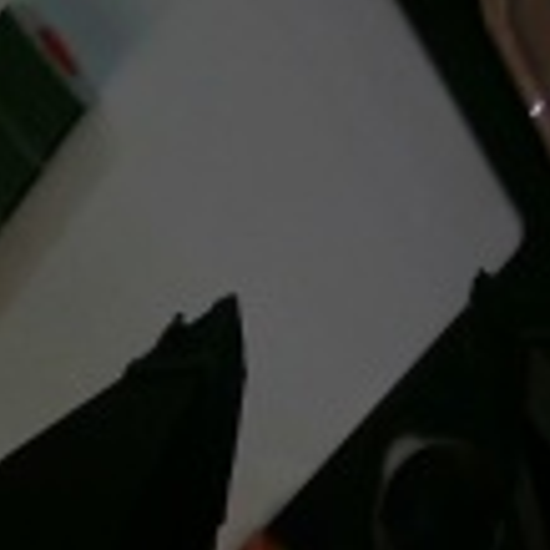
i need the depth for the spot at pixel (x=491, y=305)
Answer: about 130 millimetres
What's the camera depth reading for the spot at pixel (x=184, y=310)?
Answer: about 318 millimetres
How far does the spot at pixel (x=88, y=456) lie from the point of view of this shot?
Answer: about 92 millimetres
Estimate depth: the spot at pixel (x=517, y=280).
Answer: about 329 millimetres
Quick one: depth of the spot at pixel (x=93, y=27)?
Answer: about 295 millimetres
